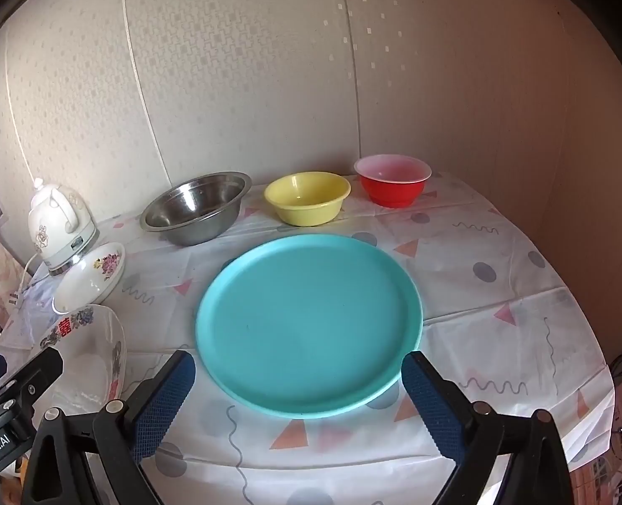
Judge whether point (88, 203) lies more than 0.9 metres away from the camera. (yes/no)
No
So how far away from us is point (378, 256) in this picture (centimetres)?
Roughly 26.9 centimetres
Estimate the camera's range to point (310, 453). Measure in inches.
Roughly 5.2 inches
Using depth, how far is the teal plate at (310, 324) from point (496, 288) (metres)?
Roughly 0.205 metres
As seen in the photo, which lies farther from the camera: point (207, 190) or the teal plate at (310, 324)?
Point (207, 190)
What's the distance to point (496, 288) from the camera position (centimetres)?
Roughly 22.5 centimetres
